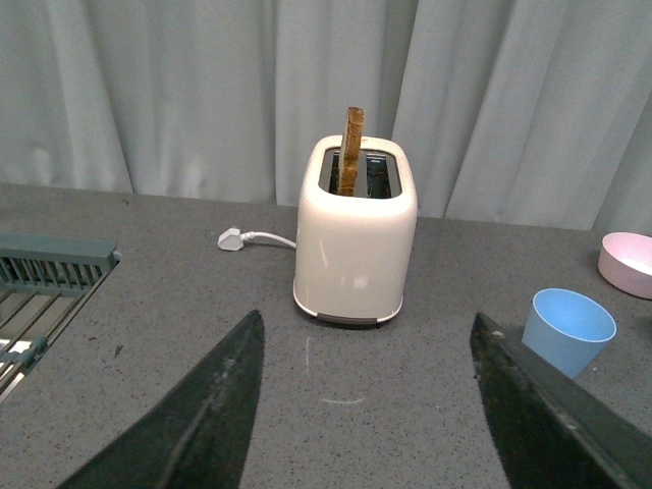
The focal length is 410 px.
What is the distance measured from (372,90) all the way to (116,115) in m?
0.43

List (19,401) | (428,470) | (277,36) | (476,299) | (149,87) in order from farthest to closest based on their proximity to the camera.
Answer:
(149,87), (277,36), (476,299), (19,401), (428,470)

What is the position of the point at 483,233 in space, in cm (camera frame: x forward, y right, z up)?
(70.3, 27.3, 2.9)

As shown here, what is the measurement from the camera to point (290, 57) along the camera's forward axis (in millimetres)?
606

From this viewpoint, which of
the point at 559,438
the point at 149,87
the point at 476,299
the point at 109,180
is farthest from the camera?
the point at 109,180

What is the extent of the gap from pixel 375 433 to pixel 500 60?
1.678 feet

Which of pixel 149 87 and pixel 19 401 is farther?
pixel 149 87

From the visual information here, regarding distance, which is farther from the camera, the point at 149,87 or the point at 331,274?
the point at 149,87

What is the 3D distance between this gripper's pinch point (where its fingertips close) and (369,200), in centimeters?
31.8

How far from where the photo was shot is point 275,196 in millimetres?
750

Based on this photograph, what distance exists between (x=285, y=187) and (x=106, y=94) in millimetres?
327

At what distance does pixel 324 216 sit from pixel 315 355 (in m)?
0.16

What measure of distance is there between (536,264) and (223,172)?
0.55m

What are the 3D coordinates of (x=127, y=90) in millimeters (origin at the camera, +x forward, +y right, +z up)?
(664, -325, 264)

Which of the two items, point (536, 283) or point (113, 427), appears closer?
point (113, 427)

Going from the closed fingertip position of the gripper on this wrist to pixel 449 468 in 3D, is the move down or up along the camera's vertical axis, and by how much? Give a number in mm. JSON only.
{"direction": "down", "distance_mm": 172}

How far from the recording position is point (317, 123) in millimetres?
659

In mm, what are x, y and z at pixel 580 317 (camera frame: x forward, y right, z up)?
(435, 274, -72)

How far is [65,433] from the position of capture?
363mm

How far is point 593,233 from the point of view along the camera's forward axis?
2.362ft

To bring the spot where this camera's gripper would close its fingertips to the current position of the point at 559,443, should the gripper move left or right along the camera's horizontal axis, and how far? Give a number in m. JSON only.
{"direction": "right", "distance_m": 0.029}

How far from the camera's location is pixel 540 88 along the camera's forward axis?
58.2cm

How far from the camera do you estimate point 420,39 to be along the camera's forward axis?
1.844ft

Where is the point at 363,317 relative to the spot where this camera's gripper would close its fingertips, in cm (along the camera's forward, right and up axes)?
(37.3, 3.4, -5.9)

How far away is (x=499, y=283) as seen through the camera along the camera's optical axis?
58.3cm

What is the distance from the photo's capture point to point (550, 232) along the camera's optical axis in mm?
717
